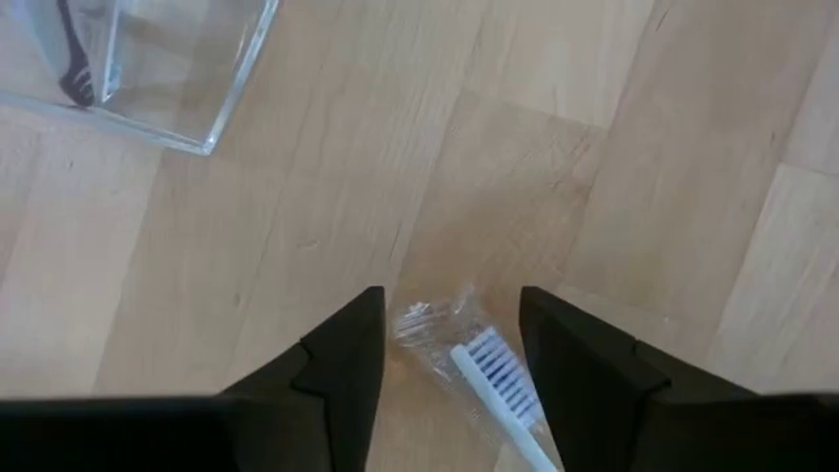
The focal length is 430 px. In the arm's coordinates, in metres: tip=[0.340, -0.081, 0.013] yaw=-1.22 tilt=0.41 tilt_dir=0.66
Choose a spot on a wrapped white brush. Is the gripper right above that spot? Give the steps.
Wrapped white brush: pixel (496, 374)
Going straight down, the gripper lands at: (461, 295)
Error right in the picture ~ 0.011 m
Error up in the picture ~ -0.022 m
Picture right, in the arm's axes = (cos(yaw), sin(yaw)) = (cos(-1.22), sin(-1.22)) = (0.344, -0.939)
Picture up, in the arm's axes = (-sin(yaw), cos(yaw)) = (0.939, 0.344)
Move = error right * picture right + error up * picture up = 0.011 * (0.344, -0.939) + (-0.022) * (0.939, 0.344) = (-0.017, -0.018) m
New position = tip + move = (0.340, -0.081) + (-0.017, -0.018) = (0.323, -0.099) m
Length of the move = sqrt((-0.017)**2 + (-0.018)**2) = 0.025 m
Lined up (within 0.02 m)? 0.025 >= 0.02, so no
